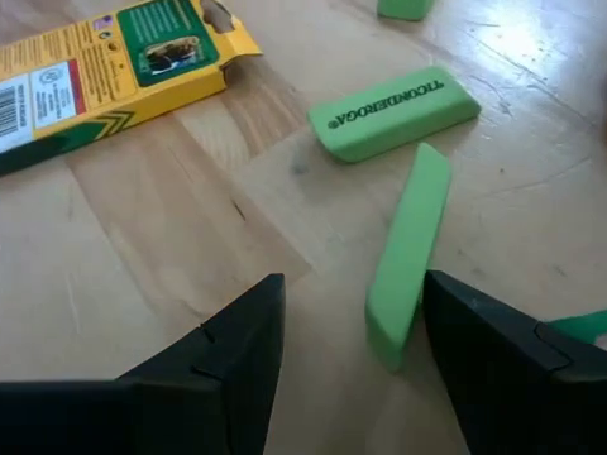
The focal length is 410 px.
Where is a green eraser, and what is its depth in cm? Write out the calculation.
Location: (419, 103)
Edge pixels: (320, 139), (460, 87)
Size in the image = √((460 - 320)² + (139 - 87)²) = 149 px
True size ≈ 5.0 cm
Depth = focal length · true size / size in the image = 410 · 5.0 / 149 = 13.8 cm
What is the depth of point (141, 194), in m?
0.14
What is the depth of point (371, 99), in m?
0.14
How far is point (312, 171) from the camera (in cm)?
13.7
